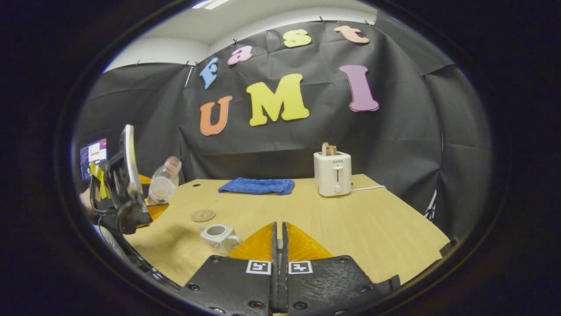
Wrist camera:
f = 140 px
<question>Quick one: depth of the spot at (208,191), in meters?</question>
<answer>0.655 m</answer>
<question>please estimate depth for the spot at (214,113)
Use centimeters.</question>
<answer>88.6 cm</answer>
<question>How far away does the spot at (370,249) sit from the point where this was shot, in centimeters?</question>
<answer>17.3 cm</answer>
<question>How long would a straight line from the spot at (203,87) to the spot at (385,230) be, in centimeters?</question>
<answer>150.1 cm</answer>
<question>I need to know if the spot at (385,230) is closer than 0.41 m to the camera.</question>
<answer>yes</answer>
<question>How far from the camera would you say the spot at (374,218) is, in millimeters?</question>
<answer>273 mm</answer>
